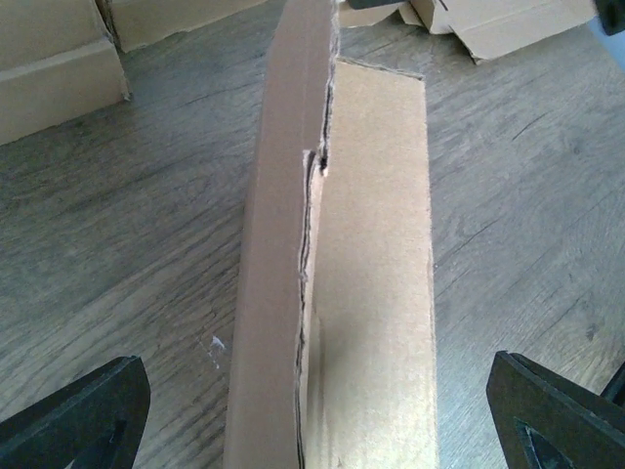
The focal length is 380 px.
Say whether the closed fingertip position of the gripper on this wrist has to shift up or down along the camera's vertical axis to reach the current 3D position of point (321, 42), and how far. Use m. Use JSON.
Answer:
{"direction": "up", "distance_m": 0.090}

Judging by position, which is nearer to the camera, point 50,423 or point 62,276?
point 50,423

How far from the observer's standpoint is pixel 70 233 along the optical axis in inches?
10.99

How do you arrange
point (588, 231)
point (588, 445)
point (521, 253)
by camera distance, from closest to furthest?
point (588, 445), point (521, 253), point (588, 231)

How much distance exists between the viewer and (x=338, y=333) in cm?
12.7

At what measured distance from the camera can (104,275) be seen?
27.8 centimetres

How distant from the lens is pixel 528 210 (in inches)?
15.79

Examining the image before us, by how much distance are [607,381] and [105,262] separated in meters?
0.471

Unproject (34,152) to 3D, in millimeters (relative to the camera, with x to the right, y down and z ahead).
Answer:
(-213, -64, 286)

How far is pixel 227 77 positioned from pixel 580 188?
1.312 feet

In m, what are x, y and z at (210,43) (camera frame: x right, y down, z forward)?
(-0.098, -0.179, 0.350)

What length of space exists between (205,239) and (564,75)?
475 millimetres

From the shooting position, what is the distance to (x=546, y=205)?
16.10 inches

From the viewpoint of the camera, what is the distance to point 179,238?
11.78 inches

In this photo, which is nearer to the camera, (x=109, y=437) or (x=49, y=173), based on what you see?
(x=109, y=437)

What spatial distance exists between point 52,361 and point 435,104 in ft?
1.331

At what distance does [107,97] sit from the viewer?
30.0 cm

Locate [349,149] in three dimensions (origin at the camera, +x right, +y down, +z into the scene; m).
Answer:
(0.012, -0.033, 0.146)

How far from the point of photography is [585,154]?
445mm

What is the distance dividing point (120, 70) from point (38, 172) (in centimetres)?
9.8

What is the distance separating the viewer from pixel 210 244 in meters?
0.304

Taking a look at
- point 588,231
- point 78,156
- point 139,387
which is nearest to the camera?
point 139,387

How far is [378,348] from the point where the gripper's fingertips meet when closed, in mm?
40

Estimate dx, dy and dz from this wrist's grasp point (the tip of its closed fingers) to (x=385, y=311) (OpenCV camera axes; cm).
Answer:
(2.3, -0.9, 3.8)

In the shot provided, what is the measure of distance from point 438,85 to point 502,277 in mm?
212

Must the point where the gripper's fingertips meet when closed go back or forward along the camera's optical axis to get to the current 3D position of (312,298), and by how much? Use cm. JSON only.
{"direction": "forward", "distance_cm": 3.1}

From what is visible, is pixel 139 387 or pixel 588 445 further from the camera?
pixel 139 387
